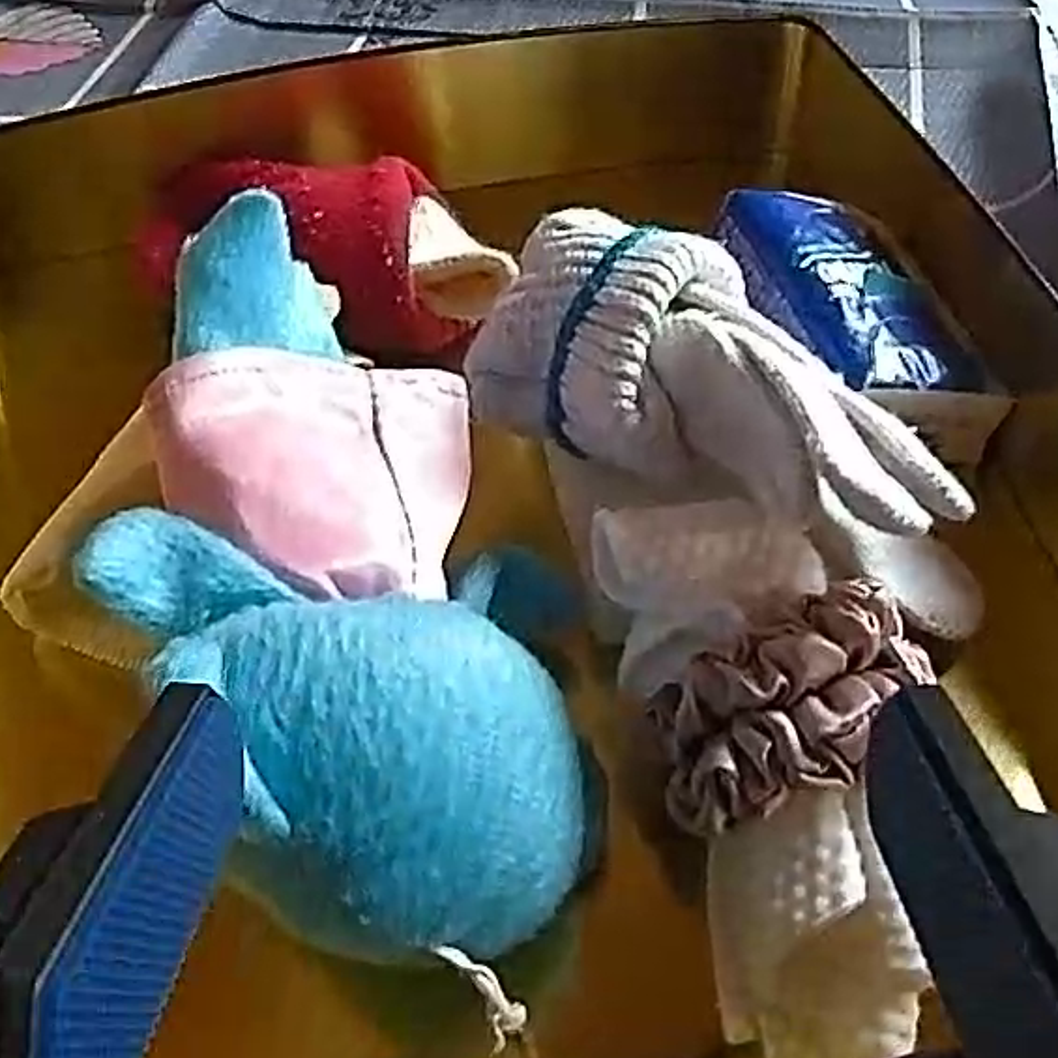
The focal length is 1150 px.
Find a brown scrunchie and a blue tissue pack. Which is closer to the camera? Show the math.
Brown scrunchie: at (766, 695), depth ≈ 18.2 cm
Blue tissue pack: at (841, 283), depth ≈ 26.5 cm
Comparison: 18.2 < 26.5
Closer: brown scrunchie
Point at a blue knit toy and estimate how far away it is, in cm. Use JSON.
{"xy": [392, 751], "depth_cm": 15.4}
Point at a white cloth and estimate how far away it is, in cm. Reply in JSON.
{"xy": [813, 939], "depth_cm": 17.2}
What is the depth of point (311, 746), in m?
0.150
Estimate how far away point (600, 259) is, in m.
0.236
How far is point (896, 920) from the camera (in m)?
0.170
